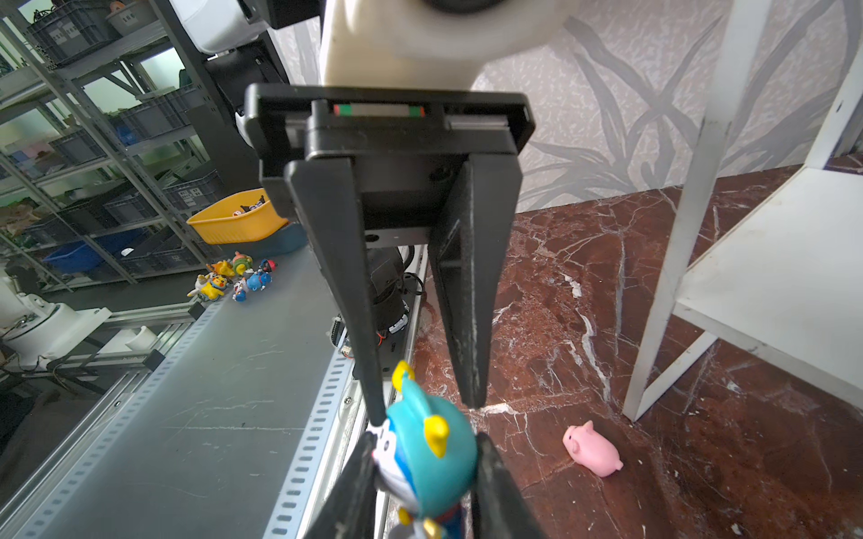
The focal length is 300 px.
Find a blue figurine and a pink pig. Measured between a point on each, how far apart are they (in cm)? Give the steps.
Blue figurine: pixel (424, 453), depth: about 7.3 cm
Pink pig: pixel (591, 450), depth: about 27.6 cm
Offset in the image plane: about 19.1 cm
Depth offset = 27.6 - 7.3 = 20.3 cm
Distance = sqrt(offset in the image plane^2 + depth offset^2) = sqrt(19.1^2 + 20.3^2) = 27.9 cm
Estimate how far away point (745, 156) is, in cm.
56.7
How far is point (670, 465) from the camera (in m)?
0.272
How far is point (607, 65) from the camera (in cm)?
51.5
